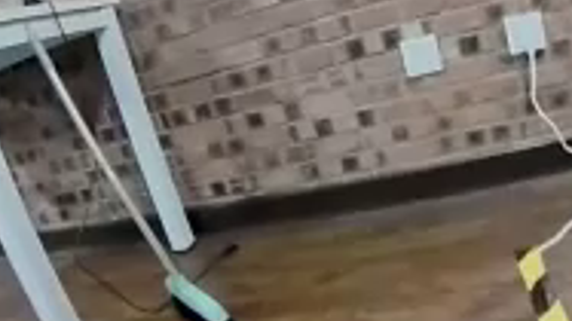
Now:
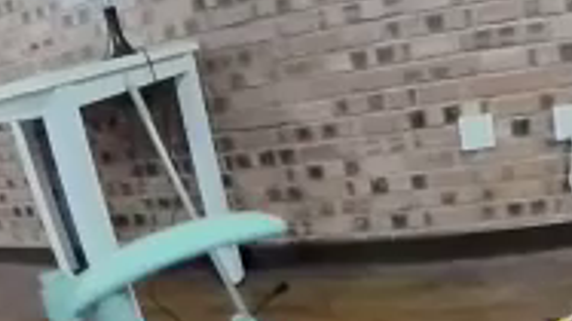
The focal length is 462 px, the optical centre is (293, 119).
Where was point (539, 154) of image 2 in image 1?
[494, 73]
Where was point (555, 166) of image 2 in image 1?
[514, 85]
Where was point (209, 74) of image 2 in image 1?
[134, 29]
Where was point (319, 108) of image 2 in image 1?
[250, 50]
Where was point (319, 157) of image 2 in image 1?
[256, 103]
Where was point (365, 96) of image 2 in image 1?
[296, 30]
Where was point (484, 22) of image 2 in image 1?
out of view
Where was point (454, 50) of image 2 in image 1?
out of view
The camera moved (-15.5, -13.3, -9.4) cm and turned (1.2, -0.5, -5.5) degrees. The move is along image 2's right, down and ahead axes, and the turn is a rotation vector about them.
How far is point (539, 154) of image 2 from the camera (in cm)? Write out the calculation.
Same point in image 1: (494, 73)
Lens distortion: too large to triangulate
Depth ≈ 114.5 cm
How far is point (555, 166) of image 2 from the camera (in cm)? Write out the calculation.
Same point in image 1: (514, 85)
Lens distortion: too large to triangulate
Depth ≈ 114.0 cm
